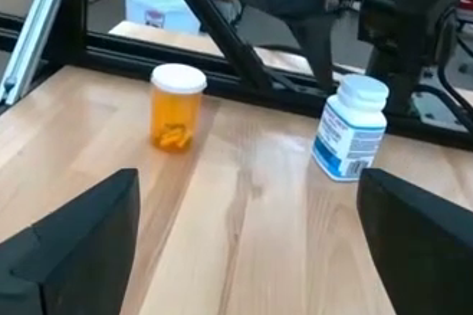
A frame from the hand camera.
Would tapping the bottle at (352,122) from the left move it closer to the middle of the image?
no
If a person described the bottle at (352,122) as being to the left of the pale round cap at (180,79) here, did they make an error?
yes
